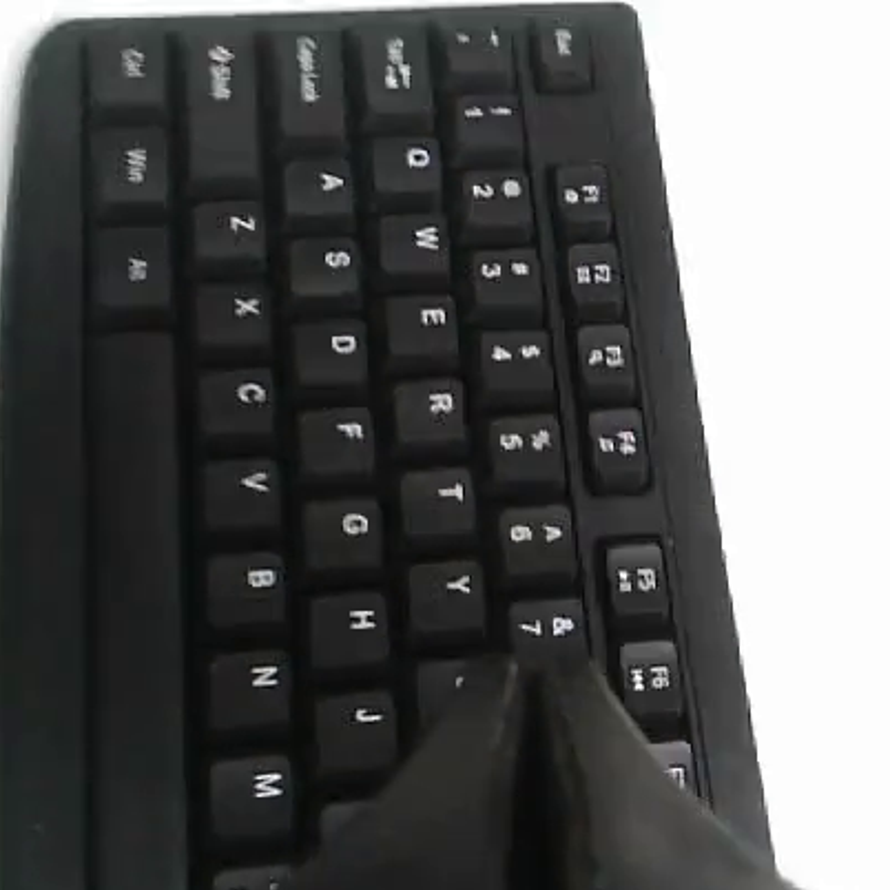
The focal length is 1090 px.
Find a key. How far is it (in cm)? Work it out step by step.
Pixel: (357, 731)
Edge pixels: (354, 694), (359, 780)
Size in pixels = sqrt((359 - 354)^2 + (780 - 694)^2) = 86 px
Real size ≈ 1.6 cm
Depth = focal length * real size / size in pixels = 1090 * 1.6 / 86 = 20.3 cm
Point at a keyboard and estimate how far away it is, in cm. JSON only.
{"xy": [348, 419], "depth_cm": 22.1}
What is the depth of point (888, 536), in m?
0.25
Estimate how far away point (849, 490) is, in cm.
25.1
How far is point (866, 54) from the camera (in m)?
0.28
